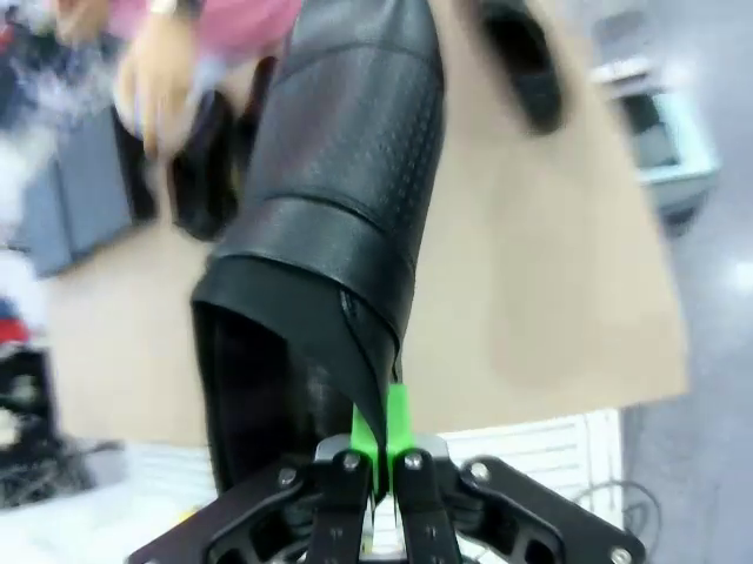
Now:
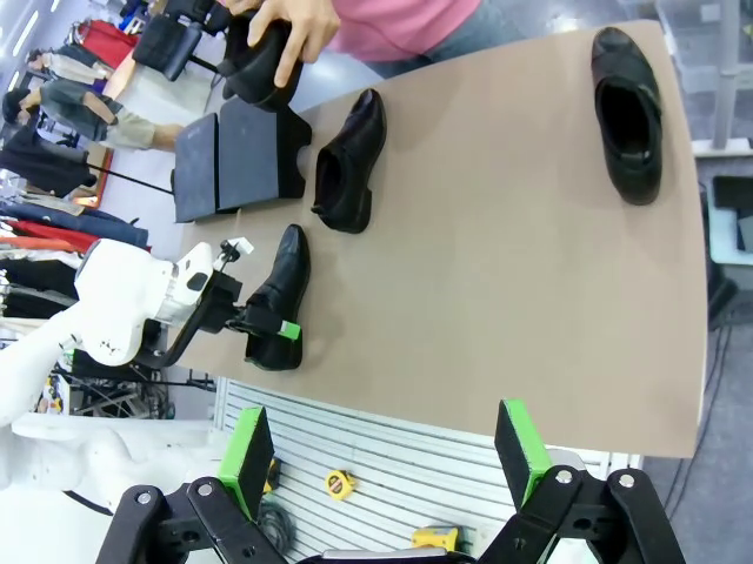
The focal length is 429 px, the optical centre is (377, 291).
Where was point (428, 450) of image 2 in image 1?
hidden
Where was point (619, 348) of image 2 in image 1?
[567, 292]
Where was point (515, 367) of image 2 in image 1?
[454, 344]
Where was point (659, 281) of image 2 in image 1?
[592, 209]
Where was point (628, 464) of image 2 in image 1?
[599, 411]
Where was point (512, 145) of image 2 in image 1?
hidden
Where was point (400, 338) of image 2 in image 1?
hidden
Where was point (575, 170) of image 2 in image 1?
[468, 111]
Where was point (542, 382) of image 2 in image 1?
[490, 352]
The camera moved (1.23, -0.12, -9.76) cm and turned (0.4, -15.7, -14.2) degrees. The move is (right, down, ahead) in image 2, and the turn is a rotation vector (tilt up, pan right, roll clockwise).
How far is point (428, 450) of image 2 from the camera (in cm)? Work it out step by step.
In image 1: hidden, so can't triangulate
Depth ≈ 72.8 cm
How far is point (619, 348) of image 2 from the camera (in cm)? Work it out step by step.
In image 1: (567, 292)
Lens distortion: too large to triangulate
Depth ≈ 44.8 cm
